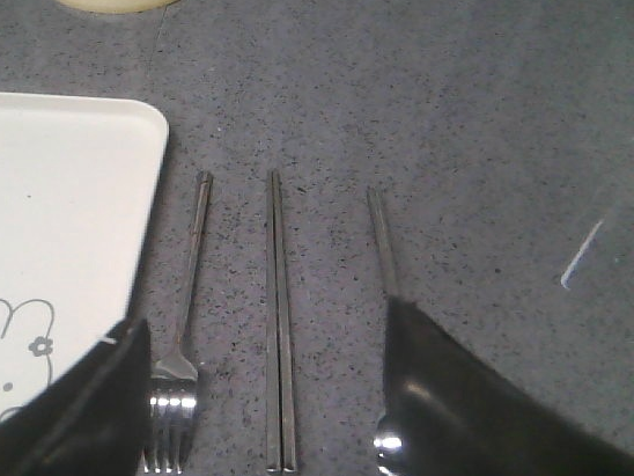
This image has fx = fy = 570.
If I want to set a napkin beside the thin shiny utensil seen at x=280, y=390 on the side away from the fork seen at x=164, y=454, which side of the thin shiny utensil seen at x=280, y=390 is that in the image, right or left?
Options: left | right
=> right
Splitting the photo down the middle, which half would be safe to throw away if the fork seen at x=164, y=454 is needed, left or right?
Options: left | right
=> right
